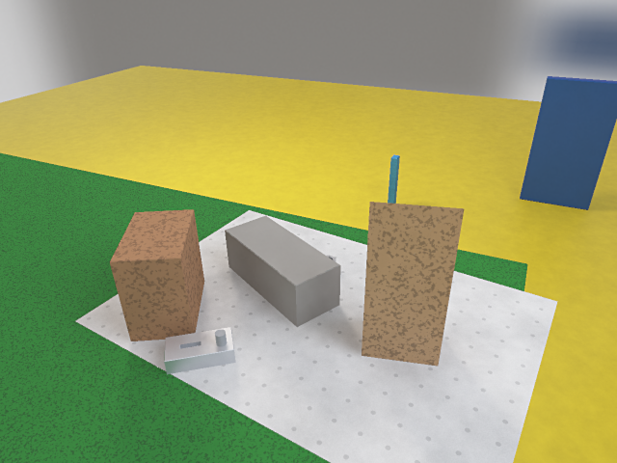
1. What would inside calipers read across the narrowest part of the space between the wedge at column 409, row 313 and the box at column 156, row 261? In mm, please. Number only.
167
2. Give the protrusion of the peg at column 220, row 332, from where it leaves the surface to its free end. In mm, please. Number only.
13
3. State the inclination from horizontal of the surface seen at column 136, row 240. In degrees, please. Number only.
0
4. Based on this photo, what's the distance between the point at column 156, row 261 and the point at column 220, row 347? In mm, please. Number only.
99
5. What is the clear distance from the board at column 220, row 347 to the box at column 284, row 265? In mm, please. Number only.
60
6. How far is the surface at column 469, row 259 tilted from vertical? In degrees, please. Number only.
90
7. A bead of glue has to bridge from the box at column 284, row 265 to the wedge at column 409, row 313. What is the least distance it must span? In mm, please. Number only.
37
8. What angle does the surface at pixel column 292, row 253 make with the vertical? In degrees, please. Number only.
90
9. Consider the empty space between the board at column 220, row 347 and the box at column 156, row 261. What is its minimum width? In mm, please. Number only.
11
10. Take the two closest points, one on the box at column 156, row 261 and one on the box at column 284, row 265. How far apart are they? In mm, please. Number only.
37
